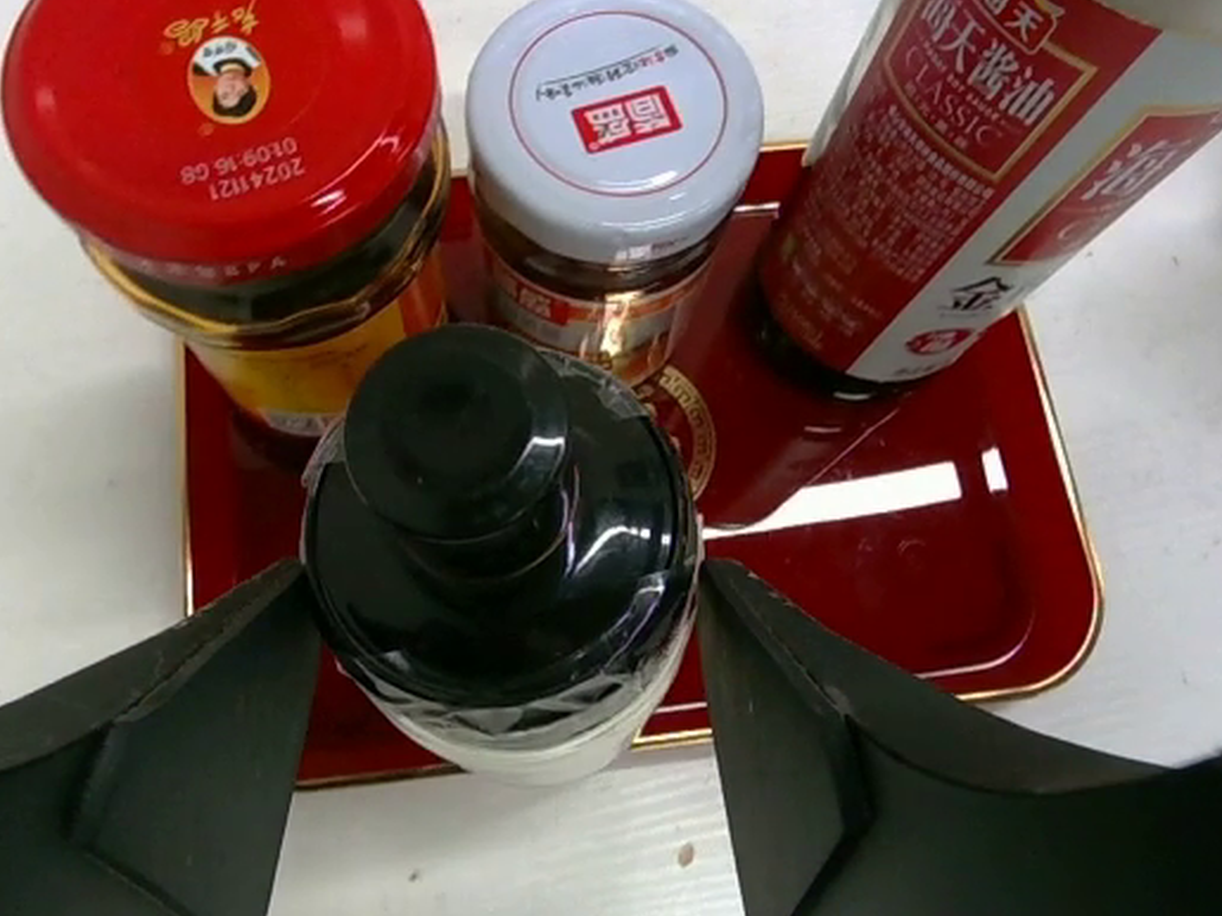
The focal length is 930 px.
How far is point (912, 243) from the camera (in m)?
0.19
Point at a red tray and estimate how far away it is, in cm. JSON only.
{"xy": [912, 573], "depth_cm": 26.0}
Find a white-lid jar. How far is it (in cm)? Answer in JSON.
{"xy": [611, 131], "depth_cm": 18.5}
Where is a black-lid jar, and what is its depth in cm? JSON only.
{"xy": [499, 516], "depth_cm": 9.8}
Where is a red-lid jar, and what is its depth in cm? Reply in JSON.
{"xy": [226, 122], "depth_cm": 13.6}
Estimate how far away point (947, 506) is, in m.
0.27
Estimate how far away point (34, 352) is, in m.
0.27
